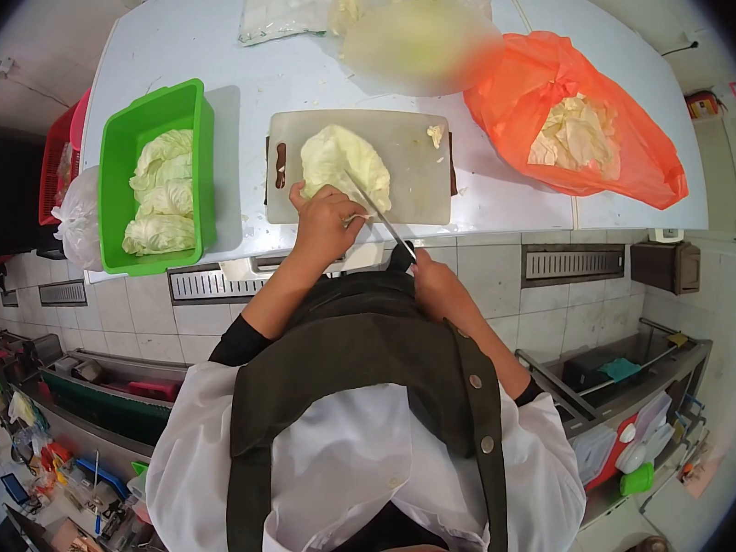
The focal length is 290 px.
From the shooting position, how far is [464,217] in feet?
1.510

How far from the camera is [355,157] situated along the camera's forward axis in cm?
34.7

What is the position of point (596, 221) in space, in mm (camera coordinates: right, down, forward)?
(503, -120, 463)

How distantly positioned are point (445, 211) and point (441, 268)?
0.415 feet

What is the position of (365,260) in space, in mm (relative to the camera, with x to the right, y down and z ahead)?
(-4, -26, 472)

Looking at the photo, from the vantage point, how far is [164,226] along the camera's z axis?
1.212 feet

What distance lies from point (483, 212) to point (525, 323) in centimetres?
130.8

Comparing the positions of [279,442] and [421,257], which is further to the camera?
[421,257]

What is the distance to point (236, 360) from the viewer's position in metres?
0.339

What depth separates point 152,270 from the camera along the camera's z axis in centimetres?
34.0

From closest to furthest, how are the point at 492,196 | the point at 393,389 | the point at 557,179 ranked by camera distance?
the point at 393,389 < the point at 557,179 < the point at 492,196

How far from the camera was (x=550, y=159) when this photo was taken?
0.340 metres

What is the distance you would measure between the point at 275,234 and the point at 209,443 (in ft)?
1.143

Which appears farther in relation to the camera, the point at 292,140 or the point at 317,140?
the point at 292,140

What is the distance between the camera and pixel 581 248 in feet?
4.822

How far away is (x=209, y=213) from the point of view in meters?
0.406

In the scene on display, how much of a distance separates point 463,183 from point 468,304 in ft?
0.736

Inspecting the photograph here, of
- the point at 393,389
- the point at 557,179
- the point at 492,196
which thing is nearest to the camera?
the point at 393,389

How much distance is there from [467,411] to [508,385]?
164mm

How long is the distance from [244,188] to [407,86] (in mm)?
333

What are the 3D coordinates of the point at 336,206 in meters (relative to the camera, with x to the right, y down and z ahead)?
(-0.039, -0.088, 0.349)

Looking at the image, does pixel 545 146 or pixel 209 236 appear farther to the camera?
pixel 209 236

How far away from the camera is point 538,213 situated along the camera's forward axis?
0.457 metres
